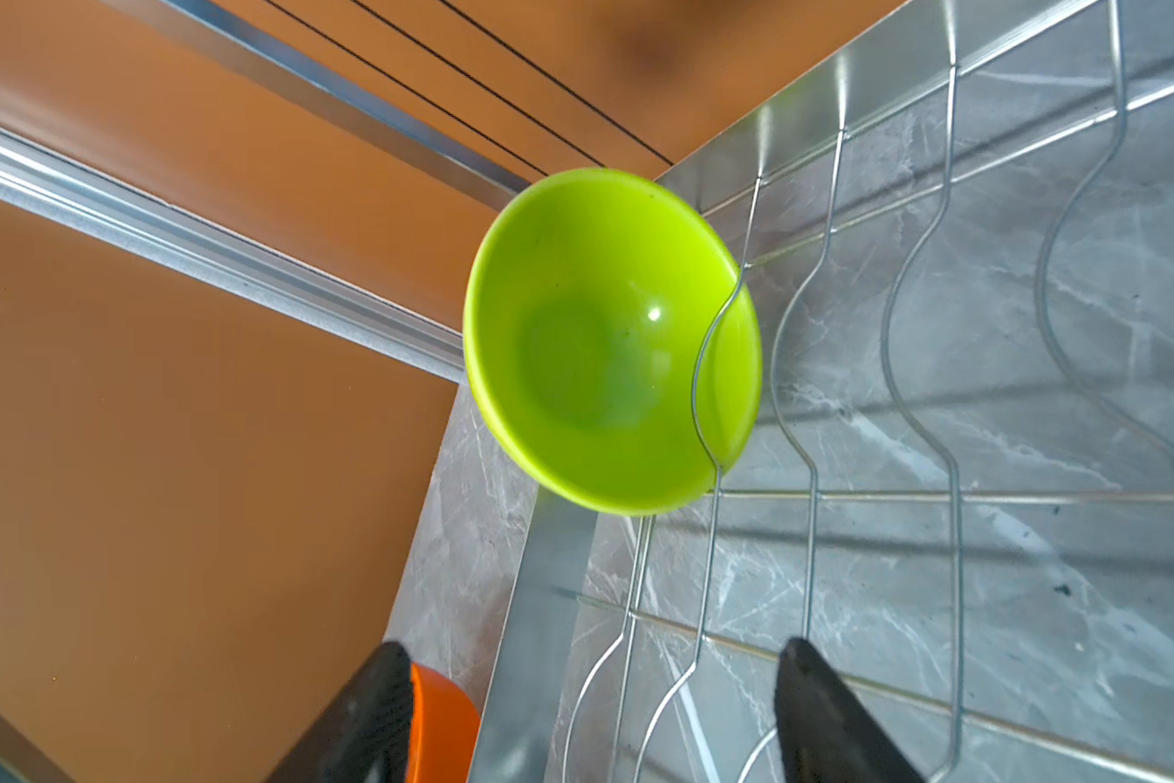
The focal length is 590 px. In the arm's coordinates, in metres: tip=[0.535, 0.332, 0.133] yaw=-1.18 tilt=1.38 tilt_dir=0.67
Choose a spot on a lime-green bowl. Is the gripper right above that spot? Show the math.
Lime-green bowl: pixel (601, 274)
Going straight down, the gripper lands at: (995, 771)
Offset right in the picture ~ -0.035 m
Offset up in the picture ~ 0.148 m
Picture right, in the arm's axes = (cos(yaw), sin(yaw)) = (cos(-1.18), sin(-1.18)) = (0.381, -0.925)
Picture up, in the arm's axes = (-sin(yaw), cos(yaw)) = (0.925, 0.381)
Move = offset right * picture right + offset up * picture up = -0.035 * (0.381, -0.925) + 0.148 * (0.925, 0.381) = (0.124, 0.089) m
Target = tip + move = (0.535, 0.332) + (0.124, 0.089) = (0.659, 0.421) m
Distance to move = sqrt(0.124**2 + 0.089**2) = 0.153 m
Lined up (within 0.02 m)? 0.153 >= 0.02, so no
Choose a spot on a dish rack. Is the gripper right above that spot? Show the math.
Dish rack: pixel (1084, 220)
Going straight down, the gripper lands at: (995, 771)
Offset right in the picture ~ 0.085 m
Offset up in the picture ~ 0.114 m
Picture right, in the arm's axes = (cos(yaw), sin(yaw)) = (cos(-1.18), sin(-1.18)) = (0.381, -0.925)
Picture up, in the arm's axes = (-sin(yaw), cos(yaw)) = (0.925, 0.381)
Move = offset right * picture right + offset up * picture up = 0.085 * (0.381, -0.925) + 0.114 * (0.925, 0.381) = (0.138, -0.035) m
Target = tip + move = (0.535, 0.332) + (0.138, -0.035) = (0.673, 0.297) m
Distance to move = sqrt(0.138**2 + (-0.035)**2) = 0.142 m
Lined up (within 0.02 m)? 0.142 >= 0.02, so no
